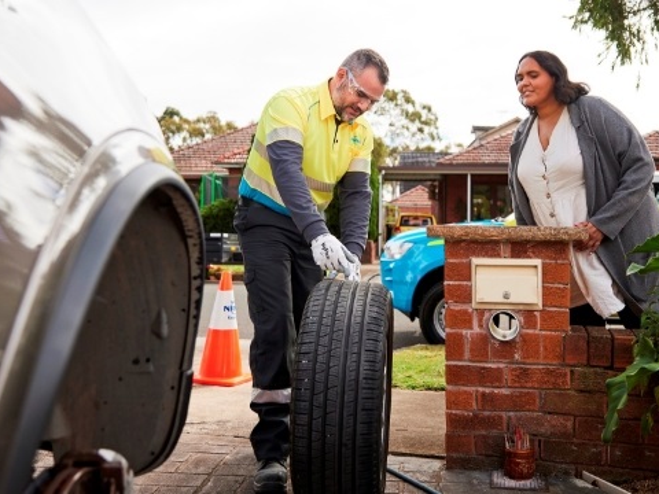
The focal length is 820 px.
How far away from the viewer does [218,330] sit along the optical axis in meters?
5.74

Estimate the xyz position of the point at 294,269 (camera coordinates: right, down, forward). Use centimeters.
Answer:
(-15, 10, 350)

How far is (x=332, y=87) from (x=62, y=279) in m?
2.40

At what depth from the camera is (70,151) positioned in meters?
1.22

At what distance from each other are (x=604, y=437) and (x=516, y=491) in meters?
0.54

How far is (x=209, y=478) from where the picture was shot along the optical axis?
3.38 meters

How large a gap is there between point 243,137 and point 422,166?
514 inches

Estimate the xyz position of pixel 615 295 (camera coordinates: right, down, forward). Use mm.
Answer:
(1234, 210, 3510)

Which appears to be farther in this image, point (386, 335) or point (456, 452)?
point (456, 452)

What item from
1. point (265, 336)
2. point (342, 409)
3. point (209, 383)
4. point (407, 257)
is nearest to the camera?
point (342, 409)

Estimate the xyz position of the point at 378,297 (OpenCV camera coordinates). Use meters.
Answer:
(0.17, 0.17, 2.80)

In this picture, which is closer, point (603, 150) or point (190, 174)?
point (603, 150)

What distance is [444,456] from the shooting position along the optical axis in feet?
12.2

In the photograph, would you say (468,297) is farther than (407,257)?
No

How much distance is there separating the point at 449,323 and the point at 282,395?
29.6 inches

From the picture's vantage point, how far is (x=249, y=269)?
133 inches

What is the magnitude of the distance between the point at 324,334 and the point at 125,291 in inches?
44.0

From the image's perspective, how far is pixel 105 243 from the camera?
117 centimetres

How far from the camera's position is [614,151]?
11.4ft

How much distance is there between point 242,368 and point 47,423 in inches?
203

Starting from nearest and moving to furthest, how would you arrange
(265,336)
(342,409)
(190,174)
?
(342,409) → (265,336) → (190,174)

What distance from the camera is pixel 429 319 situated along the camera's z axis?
798 centimetres

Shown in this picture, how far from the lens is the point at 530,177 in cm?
363
